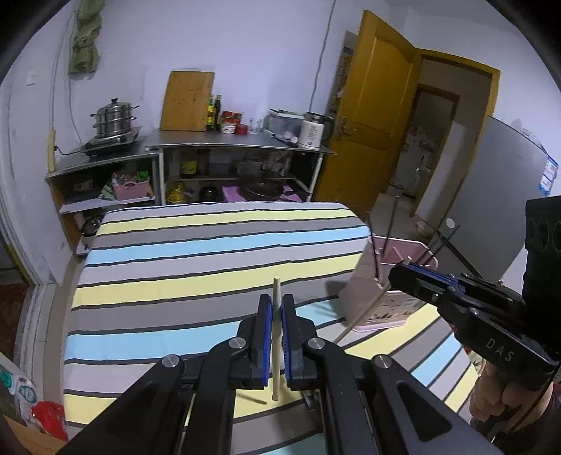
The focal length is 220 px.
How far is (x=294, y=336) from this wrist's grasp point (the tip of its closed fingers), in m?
0.048

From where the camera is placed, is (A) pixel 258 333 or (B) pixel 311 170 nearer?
(A) pixel 258 333

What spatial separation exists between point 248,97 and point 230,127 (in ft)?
0.959

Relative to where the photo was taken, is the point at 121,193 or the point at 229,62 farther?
the point at 229,62

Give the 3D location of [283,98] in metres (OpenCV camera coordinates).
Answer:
(0.042, -1.130, 1.390)

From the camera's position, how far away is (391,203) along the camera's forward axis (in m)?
2.956

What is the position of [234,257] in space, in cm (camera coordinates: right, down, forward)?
(-8.7, 2.6, 43.3)

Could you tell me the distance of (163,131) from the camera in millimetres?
1163

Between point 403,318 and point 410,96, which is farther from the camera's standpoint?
point 410,96

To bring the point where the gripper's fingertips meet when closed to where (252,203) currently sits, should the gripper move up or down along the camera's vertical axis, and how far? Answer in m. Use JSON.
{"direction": "up", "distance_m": 0.155}

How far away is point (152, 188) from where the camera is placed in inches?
41.34

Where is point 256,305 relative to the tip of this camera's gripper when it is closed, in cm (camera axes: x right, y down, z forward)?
(-3.6, 6.8, 22.3)

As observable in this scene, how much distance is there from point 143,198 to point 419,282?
49.99 inches

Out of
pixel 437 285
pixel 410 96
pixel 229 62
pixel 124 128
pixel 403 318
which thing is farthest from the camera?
pixel 410 96

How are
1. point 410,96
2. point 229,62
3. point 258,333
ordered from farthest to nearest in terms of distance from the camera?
point 410,96 → point 229,62 → point 258,333

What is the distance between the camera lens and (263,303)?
0.362ft

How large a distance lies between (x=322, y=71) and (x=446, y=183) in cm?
216.8

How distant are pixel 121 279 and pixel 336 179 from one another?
1.644 m

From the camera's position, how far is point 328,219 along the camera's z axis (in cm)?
63.6

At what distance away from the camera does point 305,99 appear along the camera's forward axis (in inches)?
57.17

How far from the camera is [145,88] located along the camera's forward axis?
0.944 meters

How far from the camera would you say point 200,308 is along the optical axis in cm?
32.5

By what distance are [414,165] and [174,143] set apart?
393.1 centimetres

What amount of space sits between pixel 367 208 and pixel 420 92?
233.2cm

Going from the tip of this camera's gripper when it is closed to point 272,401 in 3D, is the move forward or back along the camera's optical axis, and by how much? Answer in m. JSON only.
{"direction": "forward", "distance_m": 0.102}

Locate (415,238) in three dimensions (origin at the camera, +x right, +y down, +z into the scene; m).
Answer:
(1.681, -0.077, 2.243)

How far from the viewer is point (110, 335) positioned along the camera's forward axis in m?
0.236
